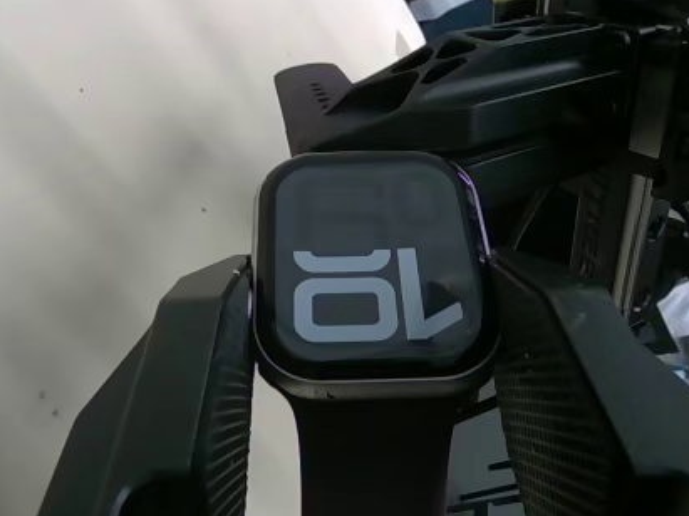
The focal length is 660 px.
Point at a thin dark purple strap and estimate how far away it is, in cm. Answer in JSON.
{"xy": [374, 454], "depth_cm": 8.9}
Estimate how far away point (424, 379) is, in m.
0.084
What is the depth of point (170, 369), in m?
0.068
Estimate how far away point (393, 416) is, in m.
0.088
